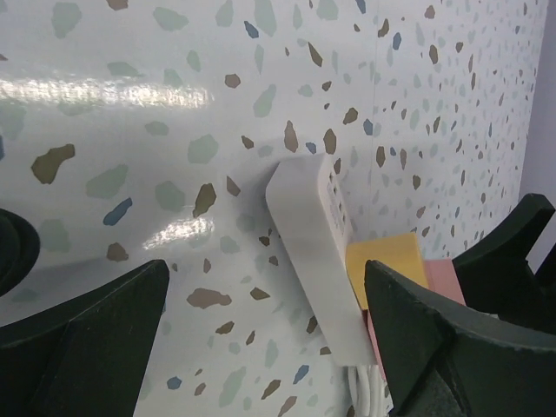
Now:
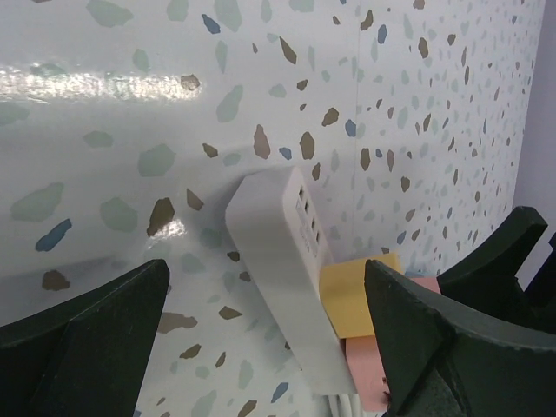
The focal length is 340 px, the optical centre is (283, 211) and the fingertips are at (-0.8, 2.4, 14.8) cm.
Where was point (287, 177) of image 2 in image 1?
[320, 161]
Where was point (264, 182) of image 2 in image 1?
[299, 164]
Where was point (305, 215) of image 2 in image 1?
[334, 197]
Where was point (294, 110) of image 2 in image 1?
[319, 109]
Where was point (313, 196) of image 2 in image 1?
[339, 183]
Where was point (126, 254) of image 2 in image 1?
[175, 231]
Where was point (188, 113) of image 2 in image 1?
[230, 108]
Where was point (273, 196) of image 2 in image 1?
[309, 175]
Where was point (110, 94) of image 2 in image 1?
[168, 90]
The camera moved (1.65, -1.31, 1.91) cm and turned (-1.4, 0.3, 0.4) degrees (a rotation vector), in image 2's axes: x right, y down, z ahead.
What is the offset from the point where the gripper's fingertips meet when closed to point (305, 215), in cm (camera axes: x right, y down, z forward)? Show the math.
Match in image 1: (334, 197)
Lens distortion: small
With the camera's turn undone = (334, 197) rotated by (1.4, -0.3, -0.4) degrees = (332, 188)
Shift in x = 332 - 305 = 27 px
Pixels from centre = 332 - 283 = 49 px
Depth = (focal length * move right - pixels from centre * move ahead) / shift = (340 * 1.65 - 49 * 1.91) / 27 = (561 - 93.59) / 27 = 467.41 / 27 = 17.3 cm
Right of the camera = (x - centre x) * depth / focal length = (305 - 283) * 17.3 / 340 = 1.1 cm
Down from the camera = (y - centre y) * depth / focal length = (215 - 211) * 17.3 / 340 = 0.2 cm
Offset = (right, down, depth) - fingertips = (1.1, 0.2, 17.3) - (-0.8, 2.4, 14.8) = (1.9, -2.2, 2.5) cm
Between the fingers? no
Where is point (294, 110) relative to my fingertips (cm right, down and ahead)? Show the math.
Match in image 1: (319, 109)
Lens distortion: small
With the camera's turn undone = (319, 109) rotated by (1.4, -0.3, -0.4) degrees = (317, 100)
Shift in x = 317 - 294 = 23 px
Pixels from centre = 317 - 283 = 34 px
Depth = (focal length * move right - pixels from centre * move ahead) / shift = (340 * 1.65 - 34 * 1.91) / 23 = (561 - 64.94) / 23 = 496.06 / 23 = 21.6 cm
Right of the camera = (x - centre x) * depth / focal length = (294 - 283) * 21.6 / 340 = 0.7 cm
Down from the camera = (y - centre y) * depth / focal length = (110 - 211) * 21.6 / 340 = -6.4 cm
Offset = (right, down, depth) - fingertips = (0.7, -6.4, 21.6) - (-0.8, 2.4, 14.8) = (1.5, -8.8, 6.8) cm
Between the fingers? no
